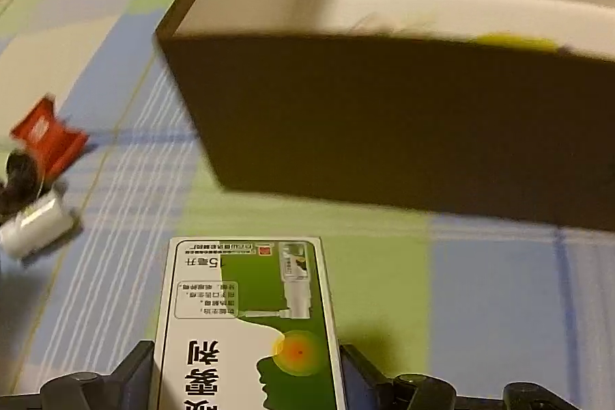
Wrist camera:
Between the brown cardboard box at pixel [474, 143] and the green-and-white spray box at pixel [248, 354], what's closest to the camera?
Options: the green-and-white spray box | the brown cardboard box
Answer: the green-and-white spray box
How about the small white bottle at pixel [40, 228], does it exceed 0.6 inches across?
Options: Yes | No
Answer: Yes
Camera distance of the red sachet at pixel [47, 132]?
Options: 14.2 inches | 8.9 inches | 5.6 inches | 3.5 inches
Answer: 14.2 inches
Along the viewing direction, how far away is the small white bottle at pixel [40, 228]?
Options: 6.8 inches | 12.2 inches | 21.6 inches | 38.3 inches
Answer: 12.2 inches
